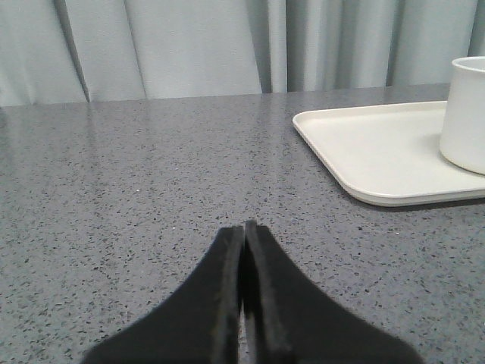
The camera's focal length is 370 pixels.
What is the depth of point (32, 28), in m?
0.532
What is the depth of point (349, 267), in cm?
22.4
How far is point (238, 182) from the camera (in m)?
0.327
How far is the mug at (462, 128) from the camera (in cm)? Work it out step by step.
Physical size ≈ 9.9 cm
Edge pixels: (462, 58), (462, 167)
Size in pixels = 167 - 58 = 109 px
Distance = focal length · physical size / size in pixels = 370 · 9.9 / 109 = 33.6 cm
